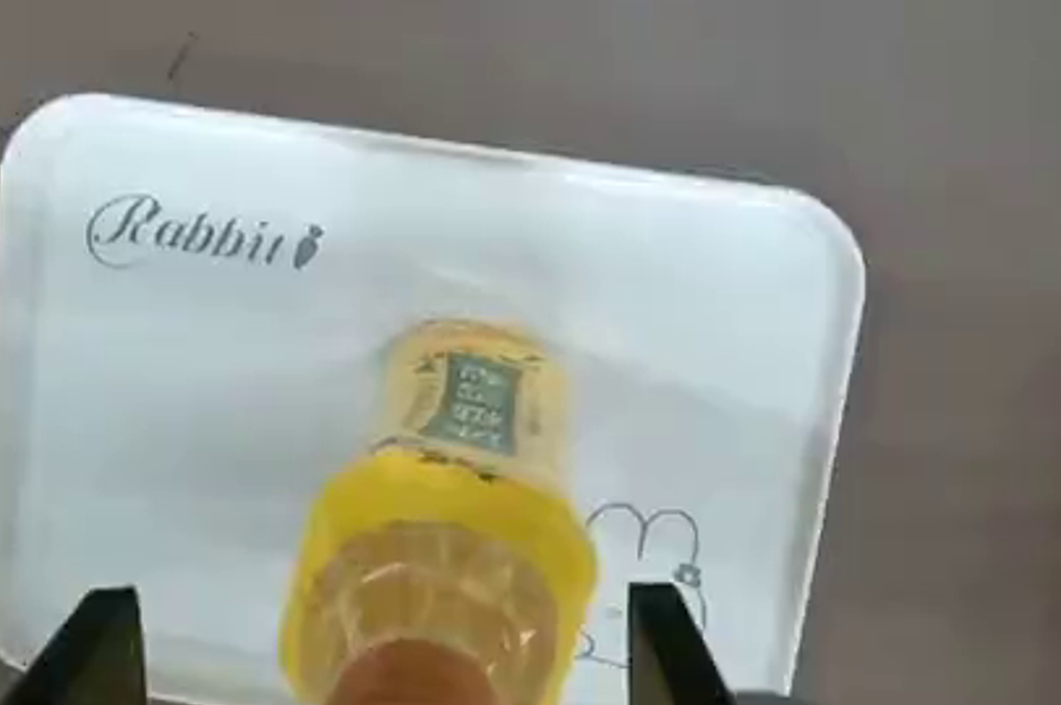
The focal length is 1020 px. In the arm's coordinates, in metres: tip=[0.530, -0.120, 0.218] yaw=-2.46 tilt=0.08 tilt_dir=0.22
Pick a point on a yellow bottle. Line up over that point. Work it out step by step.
Yellow bottle: pixel (448, 560)
Where the gripper would land: (417, 521)
Error right in the picture ≈ 0.007 m
Error up in the picture ≈ -0.006 m
Picture right, in the arm's axes = (cos(yaw), sin(yaw)) = (cos(-2.46), sin(-2.46)) = (-0.777, -0.630)
Picture up, in the arm's axes = (-sin(yaw), cos(yaw)) = (0.630, -0.777)
Move = error right × picture right + error up × picture up = 0.007 × (-0.777, -0.630) + (-0.006) × (0.630, -0.777) = (-0.009, 0.000) m
Target = tip + move = (0.530, -0.120) + (-0.009, 0.000) = (0.521, -0.120) m
Length of the move = √((-0.009)² + 0.000²) = 0.009 m
Already lined up (within 0.02 m)? 0.009 < 0.02, so yes
